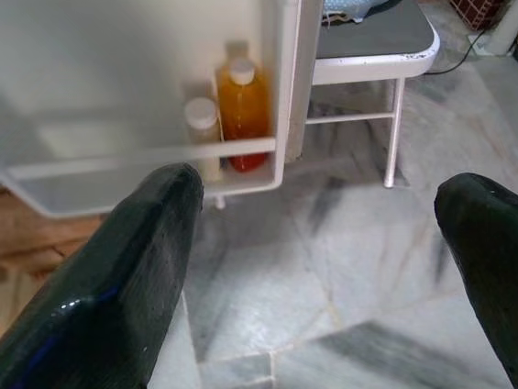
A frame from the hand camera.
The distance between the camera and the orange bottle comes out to 44.7 cm.
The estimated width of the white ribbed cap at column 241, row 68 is 2.9 cm.
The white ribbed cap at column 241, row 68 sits 42.3 cm from the camera.
